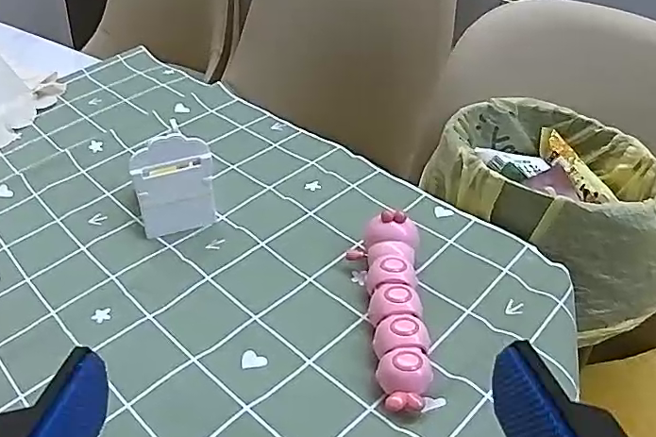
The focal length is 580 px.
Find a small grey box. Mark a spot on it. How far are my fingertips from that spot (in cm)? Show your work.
Where the fingertips would meet: pixel (295, 358), depth ≈ 13.1 cm
Small grey box: pixel (174, 196), depth ≈ 41.4 cm
Ahead = object depth - fingertip depth = 41.4 - 13.1 = 28.3 cm
Right of the fingertips ≈ -8.8 cm
Down from the fingertips ≈ -4.3 cm
Straight-line distance = sqrt(ahead^2 + right^2 + down^2) = sqrt(28.3^2 + (-8.8)^2 + (-4.3)^2) = 29.9 cm
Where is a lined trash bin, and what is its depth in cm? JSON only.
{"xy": [577, 219], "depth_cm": 39.5}
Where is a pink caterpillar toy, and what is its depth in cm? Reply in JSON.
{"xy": [397, 313], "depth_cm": 34.1}
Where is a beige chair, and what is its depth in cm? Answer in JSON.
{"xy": [613, 77], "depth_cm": 54.2}
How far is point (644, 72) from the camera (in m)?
0.530
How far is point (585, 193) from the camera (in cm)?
48.4
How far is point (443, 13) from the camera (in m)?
0.890
